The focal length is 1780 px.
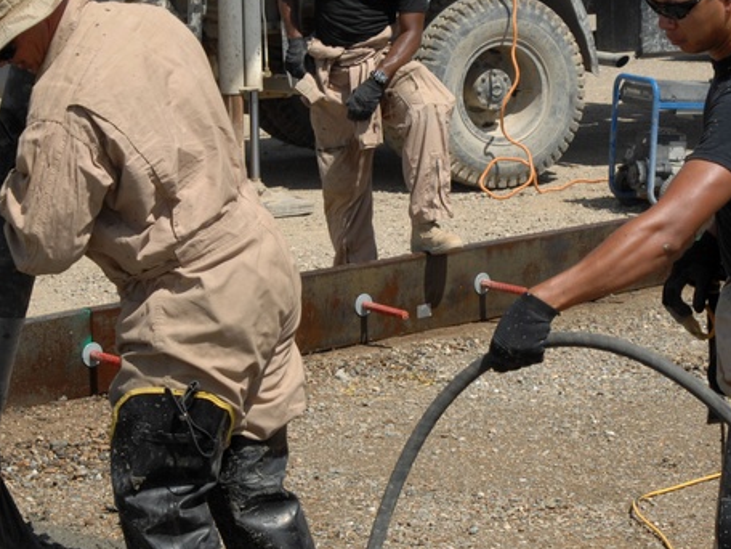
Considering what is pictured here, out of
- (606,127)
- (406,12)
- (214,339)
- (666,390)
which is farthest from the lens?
(606,127)

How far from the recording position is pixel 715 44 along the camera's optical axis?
365cm

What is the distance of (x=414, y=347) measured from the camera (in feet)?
24.1

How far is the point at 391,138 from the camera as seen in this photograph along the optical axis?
26.5ft

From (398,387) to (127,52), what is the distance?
316cm

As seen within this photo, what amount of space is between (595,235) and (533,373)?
135 centimetres

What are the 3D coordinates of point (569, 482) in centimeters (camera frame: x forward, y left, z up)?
(573, -66, -67)

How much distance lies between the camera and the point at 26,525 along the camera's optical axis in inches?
183

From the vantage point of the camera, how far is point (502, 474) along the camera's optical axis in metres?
5.82

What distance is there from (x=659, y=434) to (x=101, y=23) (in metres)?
2.91

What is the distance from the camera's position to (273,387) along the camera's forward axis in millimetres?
4256

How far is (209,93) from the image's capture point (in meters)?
4.07

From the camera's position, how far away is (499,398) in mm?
6623

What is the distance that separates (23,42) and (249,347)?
33.2 inches

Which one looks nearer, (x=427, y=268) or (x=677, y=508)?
(x=677, y=508)

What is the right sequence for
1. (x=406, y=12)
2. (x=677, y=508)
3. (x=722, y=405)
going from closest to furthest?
1. (x=722, y=405)
2. (x=677, y=508)
3. (x=406, y=12)

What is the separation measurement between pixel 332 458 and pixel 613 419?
1042 millimetres

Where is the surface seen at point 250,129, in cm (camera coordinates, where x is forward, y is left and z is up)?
(1031, 66, 84)

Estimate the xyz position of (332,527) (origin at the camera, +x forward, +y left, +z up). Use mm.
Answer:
(5376, 96, -756)

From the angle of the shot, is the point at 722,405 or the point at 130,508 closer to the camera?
the point at 722,405

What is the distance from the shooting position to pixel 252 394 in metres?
4.17

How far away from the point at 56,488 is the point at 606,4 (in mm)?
6504

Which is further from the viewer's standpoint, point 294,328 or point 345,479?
point 345,479
